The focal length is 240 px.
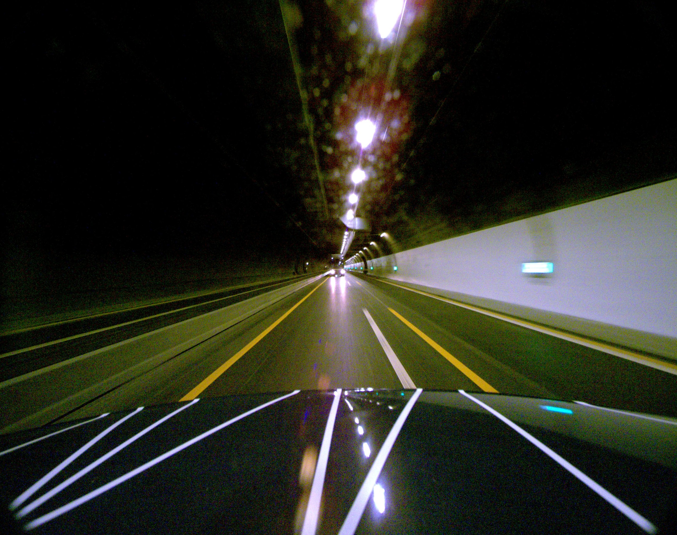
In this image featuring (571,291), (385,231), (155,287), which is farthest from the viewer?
(385,231)

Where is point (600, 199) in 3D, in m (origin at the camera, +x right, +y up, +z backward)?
(6.16, 1.66, -5.61)

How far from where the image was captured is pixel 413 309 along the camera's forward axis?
338 inches

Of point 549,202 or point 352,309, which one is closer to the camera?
point 549,202

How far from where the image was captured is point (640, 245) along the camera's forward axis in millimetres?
5084

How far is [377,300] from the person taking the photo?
37.6 ft

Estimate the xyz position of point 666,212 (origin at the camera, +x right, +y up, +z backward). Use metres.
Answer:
(6.32, 1.11, -4.60)

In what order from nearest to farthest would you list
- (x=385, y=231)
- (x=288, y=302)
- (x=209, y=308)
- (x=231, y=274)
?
(x=209, y=308) → (x=288, y=302) → (x=231, y=274) → (x=385, y=231)

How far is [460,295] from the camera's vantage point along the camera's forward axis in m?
11.4

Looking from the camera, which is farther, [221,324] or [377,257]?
[377,257]

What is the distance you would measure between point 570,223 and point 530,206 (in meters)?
1.25

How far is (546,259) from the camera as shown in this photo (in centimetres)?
744

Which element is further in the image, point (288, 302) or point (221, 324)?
point (288, 302)

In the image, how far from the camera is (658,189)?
4.58 metres

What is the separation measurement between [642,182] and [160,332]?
458 inches

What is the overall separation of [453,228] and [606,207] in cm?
711

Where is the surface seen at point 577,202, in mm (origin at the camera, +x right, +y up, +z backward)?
(6109, 1739, -6115)

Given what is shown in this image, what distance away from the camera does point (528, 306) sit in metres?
7.96

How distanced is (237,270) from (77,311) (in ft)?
48.5

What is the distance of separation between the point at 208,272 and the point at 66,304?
974cm

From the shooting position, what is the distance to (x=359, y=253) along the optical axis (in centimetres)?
6007

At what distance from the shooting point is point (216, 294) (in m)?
16.5

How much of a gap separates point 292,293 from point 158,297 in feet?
24.0
